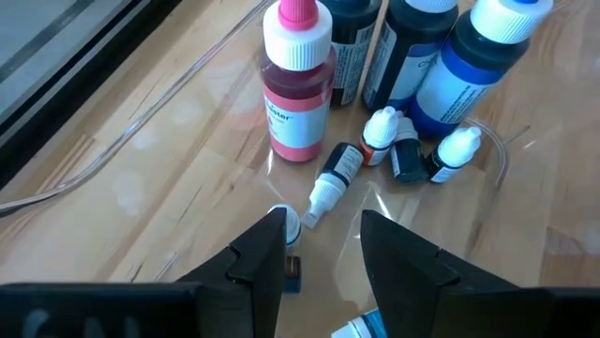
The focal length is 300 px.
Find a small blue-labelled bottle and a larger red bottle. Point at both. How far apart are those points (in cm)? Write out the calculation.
Small blue-labelled bottle: pixel (486, 45), depth ≈ 13.0 cm
Larger red bottle: pixel (298, 55), depth ≈ 11.7 cm
Difference in the image plane ≈ 8.2 cm
Depth difference = 13.0 - 11.7 = 1.3 cm
Total distance = sqrt(difference in the image plane^2 + depth difference^2) = sqrt(8.2^2 + 1.3^2) = 8.3 cm
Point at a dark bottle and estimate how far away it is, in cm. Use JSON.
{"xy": [419, 19], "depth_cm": 13.9}
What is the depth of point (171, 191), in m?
0.193
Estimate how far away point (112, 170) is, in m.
0.198
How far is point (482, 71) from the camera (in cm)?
13.9
